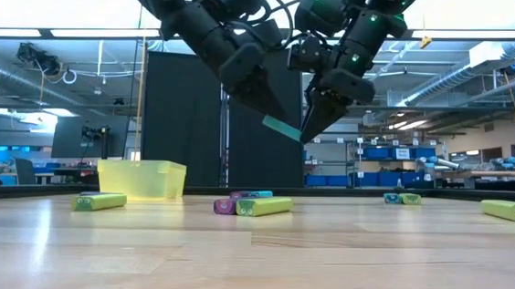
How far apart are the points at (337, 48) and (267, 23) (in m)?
0.104
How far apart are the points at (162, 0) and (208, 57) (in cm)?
9.7
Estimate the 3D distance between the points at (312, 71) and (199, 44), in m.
0.172
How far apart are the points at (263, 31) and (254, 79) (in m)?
0.078
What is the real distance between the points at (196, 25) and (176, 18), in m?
0.031
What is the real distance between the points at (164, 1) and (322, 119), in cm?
27.4
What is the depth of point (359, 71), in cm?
41.9
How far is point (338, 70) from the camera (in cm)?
35.2
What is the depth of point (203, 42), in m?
0.411
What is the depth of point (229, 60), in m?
0.349
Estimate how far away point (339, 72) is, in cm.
35.1
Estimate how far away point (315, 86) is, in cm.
46.9
